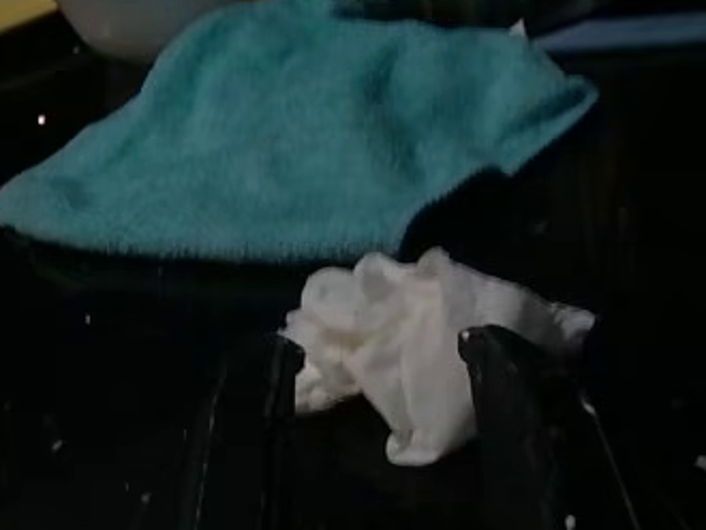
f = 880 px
### Based on this photo, what's the distance between the spot at pixel <354, 430> and the spot at pixel <112, 375> (m)? Just the number.
0.075

### Please tell me the depth of the teal cloth seen at <296, 122> as seen from the camera. Measure in m. Just the number.
0.281

### Based on this photo, what's the distance between the spot at pixel <375, 518> and the teal cloth seen at <296, 122> (m)? Just the number.
0.158

### How far away from the viewer does the crumpled white tissue seen at <413, 338> sit (m)? Just the number.
0.166

